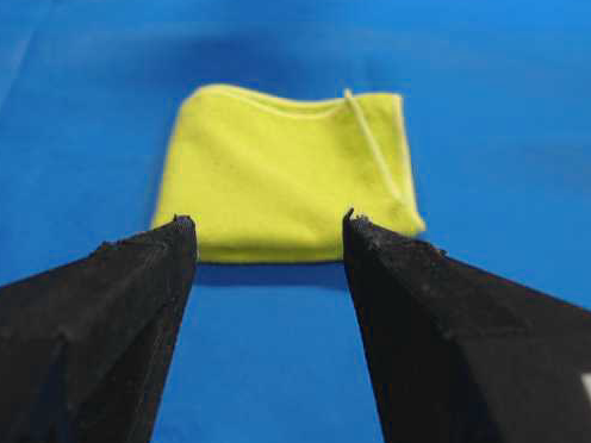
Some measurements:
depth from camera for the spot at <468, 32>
Around 66.7 centimetres.
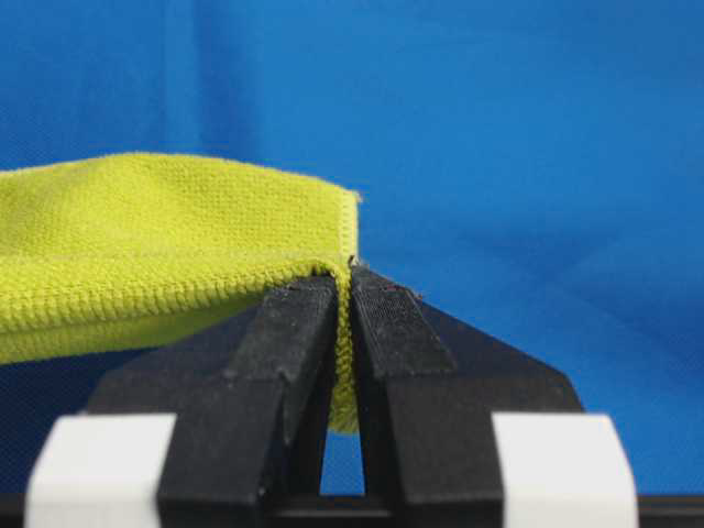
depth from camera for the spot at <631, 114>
Around 30.0 centimetres.
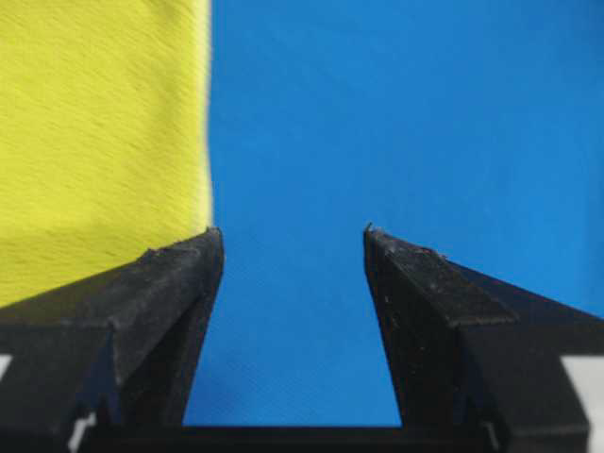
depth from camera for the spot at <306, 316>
Around 21.8 centimetres.
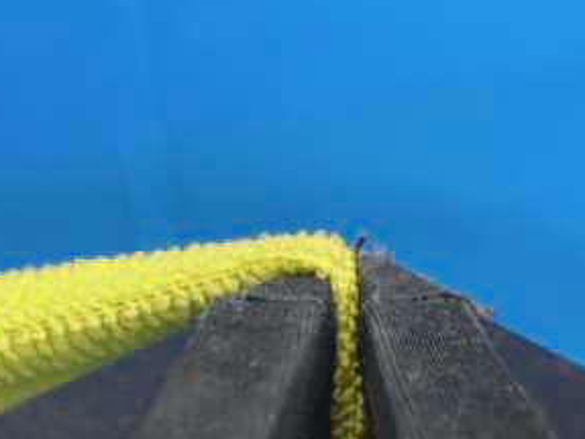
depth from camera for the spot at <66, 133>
Around 35.1 centimetres.
